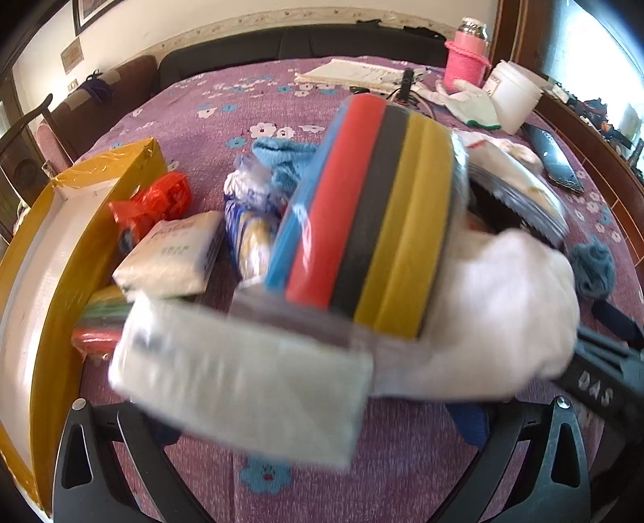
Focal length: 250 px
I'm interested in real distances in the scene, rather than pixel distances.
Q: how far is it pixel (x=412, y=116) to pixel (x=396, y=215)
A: 1.6 in
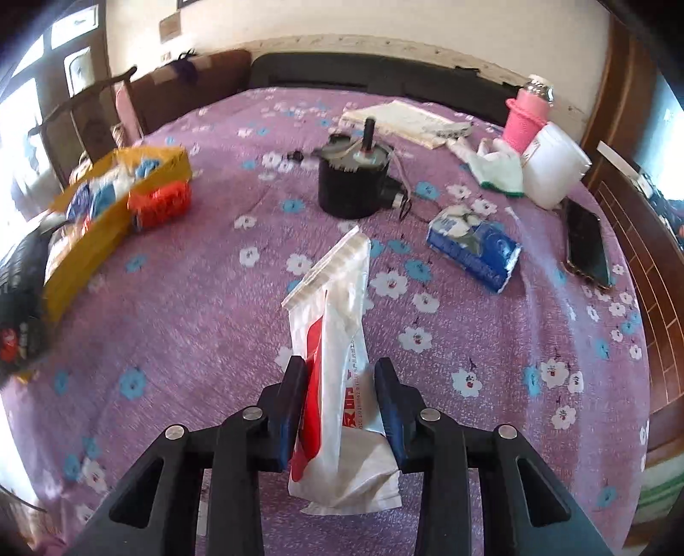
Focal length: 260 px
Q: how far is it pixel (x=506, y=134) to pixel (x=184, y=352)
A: 22.6 in
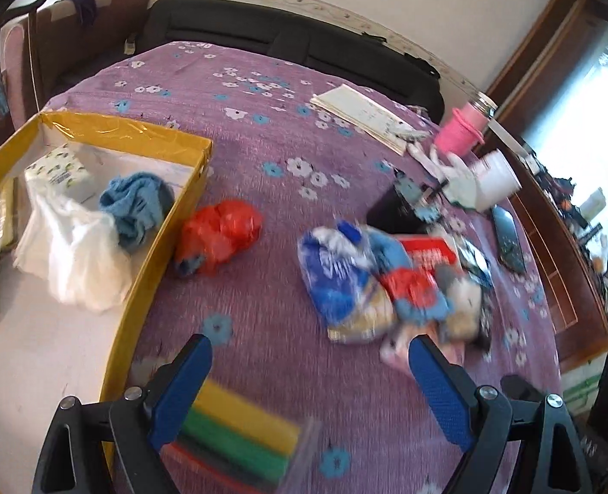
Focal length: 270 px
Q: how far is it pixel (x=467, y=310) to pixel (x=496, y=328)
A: 5.5 in
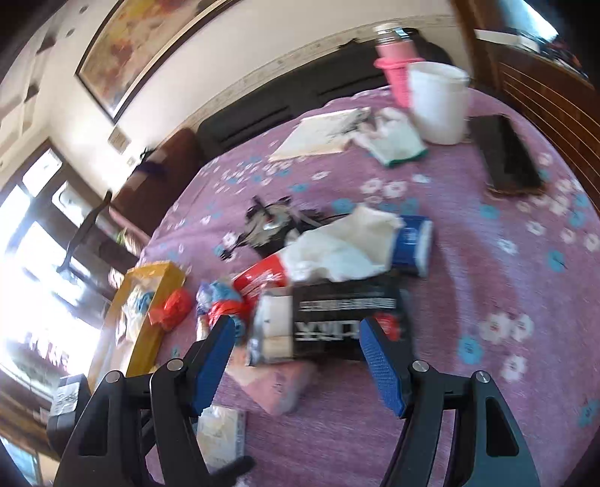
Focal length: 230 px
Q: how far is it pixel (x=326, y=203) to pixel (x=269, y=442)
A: 10.9 in
